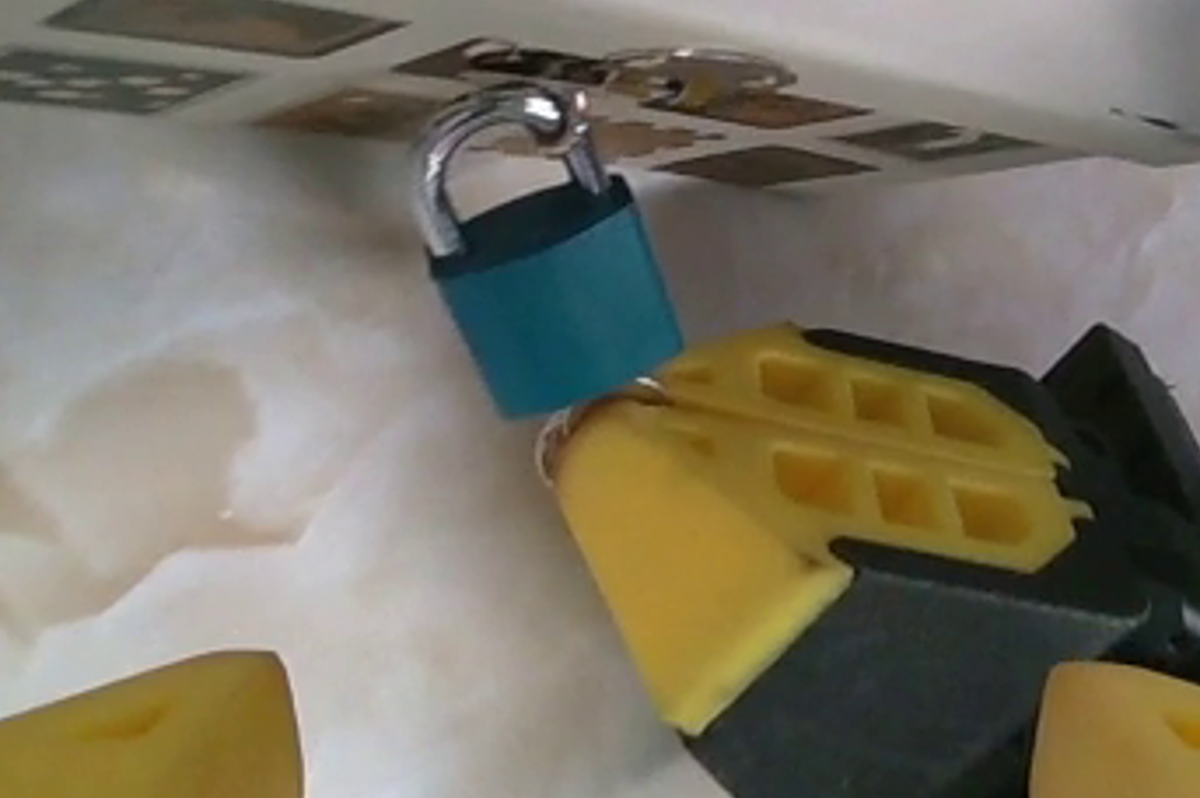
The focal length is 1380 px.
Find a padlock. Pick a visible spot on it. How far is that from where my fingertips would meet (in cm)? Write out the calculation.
Where the fingertips would meet: at (667, 731), depth ≈ 9.4 cm
Padlock: at (551, 285), depth ≈ 15.4 cm
Forward = object depth - fingertip depth = 15.4 - 9.4 = 6.0 cm
Right of the fingertips ≈ -1.2 cm
Down from the fingertips ≈ -2.8 cm
Straight-line distance = sqrt(forward^2 + right^2 + down^2) = sqrt(6.0^2 + (-1.2)^2 + (-2.8)^2) = 6.7 cm
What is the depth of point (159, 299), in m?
0.168
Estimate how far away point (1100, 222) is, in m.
0.349
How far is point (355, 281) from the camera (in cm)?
18.9
